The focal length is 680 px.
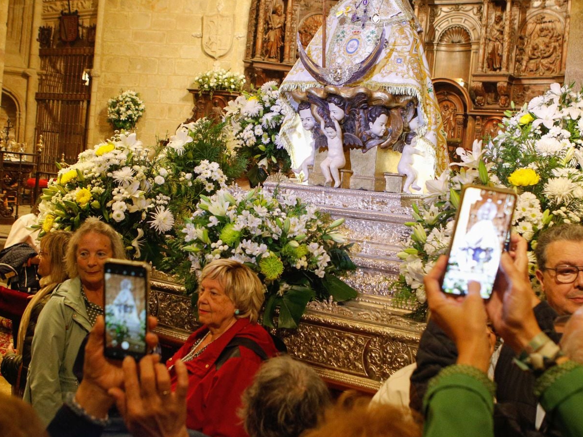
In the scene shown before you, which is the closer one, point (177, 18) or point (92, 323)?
point (92, 323)

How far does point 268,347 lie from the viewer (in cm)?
306

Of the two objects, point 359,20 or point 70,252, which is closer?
point 70,252

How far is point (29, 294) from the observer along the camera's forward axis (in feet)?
15.3

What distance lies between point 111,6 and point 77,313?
1105cm

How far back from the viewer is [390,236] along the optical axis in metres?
4.95

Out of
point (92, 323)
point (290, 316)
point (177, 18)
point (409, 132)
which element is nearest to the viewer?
point (92, 323)

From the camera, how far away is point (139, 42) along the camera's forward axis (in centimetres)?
1274

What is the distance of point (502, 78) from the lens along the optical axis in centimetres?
1132

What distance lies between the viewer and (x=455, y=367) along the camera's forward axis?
1190mm

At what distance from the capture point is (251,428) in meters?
2.05

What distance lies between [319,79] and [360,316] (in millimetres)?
2503

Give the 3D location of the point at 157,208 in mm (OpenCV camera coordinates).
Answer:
(-946, -75, 4850)

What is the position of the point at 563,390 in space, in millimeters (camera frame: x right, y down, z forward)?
(439, 277, 1093)

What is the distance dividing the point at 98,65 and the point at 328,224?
9.94 metres

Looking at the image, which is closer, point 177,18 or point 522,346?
point 522,346

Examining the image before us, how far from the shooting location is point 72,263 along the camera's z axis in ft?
10.9

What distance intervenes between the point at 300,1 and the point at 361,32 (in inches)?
283

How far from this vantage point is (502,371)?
2021mm

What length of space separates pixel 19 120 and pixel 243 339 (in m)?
14.4

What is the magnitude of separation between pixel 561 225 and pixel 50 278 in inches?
101

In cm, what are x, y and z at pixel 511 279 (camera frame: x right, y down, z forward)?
(43, 12, 132)

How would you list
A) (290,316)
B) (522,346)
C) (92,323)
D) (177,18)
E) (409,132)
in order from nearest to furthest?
(522,346) < (92,323) < (290,316) < (409,132) < (177,18)
